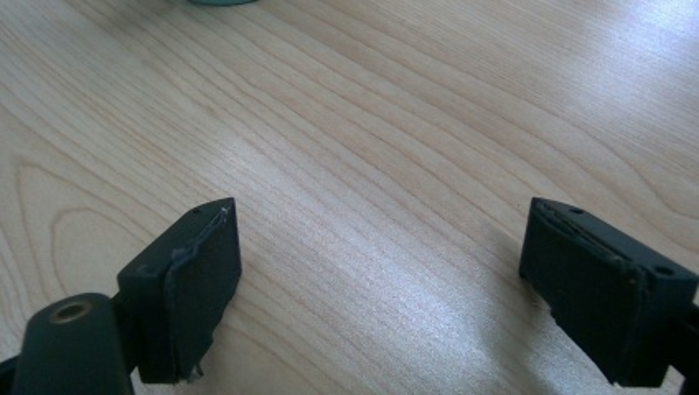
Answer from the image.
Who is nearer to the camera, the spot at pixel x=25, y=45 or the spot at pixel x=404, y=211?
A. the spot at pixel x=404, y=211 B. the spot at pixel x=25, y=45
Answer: A
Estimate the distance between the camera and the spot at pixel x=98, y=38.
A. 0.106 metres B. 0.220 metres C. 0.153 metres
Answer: C
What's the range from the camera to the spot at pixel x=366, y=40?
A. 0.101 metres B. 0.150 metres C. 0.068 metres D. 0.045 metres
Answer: B
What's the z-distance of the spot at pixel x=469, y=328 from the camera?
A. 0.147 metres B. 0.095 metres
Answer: B
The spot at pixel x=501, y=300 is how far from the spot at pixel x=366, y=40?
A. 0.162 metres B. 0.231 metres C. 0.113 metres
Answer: C
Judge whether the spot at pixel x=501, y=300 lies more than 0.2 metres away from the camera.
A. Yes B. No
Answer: B
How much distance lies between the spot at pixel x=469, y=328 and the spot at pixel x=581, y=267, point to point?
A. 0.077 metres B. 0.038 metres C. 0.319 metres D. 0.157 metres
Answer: B
